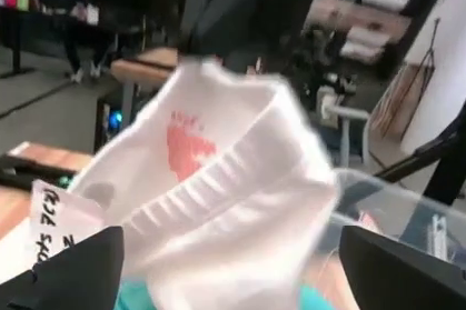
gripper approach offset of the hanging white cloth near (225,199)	2 centimeters
